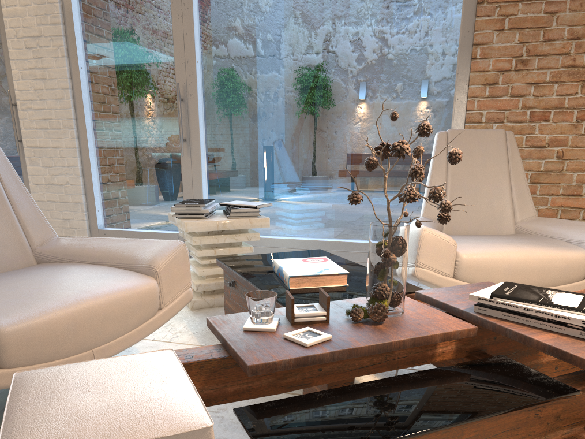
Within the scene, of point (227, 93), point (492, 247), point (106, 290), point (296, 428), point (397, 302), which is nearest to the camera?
point (296, 428)

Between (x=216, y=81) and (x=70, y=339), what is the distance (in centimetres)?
280

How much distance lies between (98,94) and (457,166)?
9.43ft

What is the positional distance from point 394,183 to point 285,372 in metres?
2.53

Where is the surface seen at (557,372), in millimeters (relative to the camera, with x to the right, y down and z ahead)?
(993, 565, 1815)

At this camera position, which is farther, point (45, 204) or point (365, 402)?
point (45, 204)

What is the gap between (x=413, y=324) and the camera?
4.73 ft

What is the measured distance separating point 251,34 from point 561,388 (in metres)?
3.30

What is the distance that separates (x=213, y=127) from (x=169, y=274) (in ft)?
7.54

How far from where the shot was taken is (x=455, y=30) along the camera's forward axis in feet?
11.4

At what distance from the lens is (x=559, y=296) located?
1.47 m

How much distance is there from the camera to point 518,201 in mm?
2975

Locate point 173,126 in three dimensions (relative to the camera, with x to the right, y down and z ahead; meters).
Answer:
(-0.93, -0.71, 4.12)

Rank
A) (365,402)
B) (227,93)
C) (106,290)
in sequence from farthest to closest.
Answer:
1. (227,93)
2. (106,290)
3. (365,402)

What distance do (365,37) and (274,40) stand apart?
64 cm

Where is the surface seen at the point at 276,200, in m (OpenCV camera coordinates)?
(-0.12, -0.14, 3.95)

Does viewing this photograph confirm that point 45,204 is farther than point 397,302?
Yes

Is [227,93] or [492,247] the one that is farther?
[227,93]

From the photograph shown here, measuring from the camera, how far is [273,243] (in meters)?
3.93

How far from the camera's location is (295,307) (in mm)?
1496

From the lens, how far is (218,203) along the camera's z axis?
10.5ft

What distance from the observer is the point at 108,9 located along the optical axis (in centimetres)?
415

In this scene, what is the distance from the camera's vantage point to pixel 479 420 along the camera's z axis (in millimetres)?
1056
